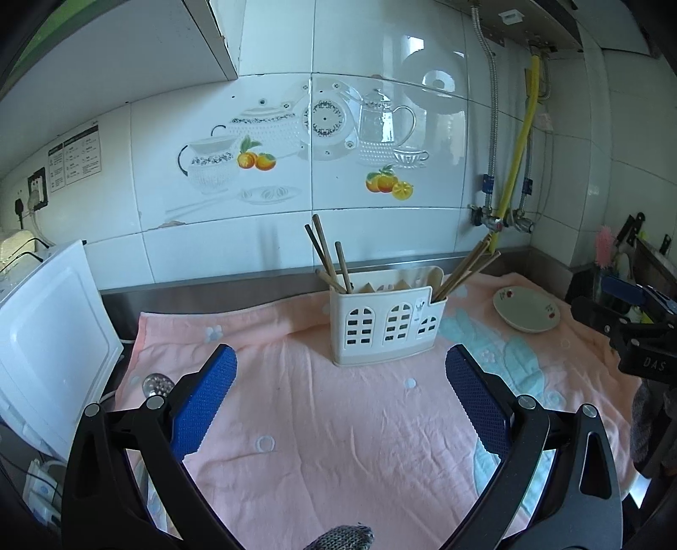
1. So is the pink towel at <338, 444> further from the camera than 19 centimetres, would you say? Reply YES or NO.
YES
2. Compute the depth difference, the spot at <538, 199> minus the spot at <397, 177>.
The spot at <538, 199> is 12 centimetres farther back.
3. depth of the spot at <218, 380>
The spot at <218, 380> sits about 9 centimetres away.
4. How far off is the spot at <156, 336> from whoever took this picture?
Looks like 41 centimetres.
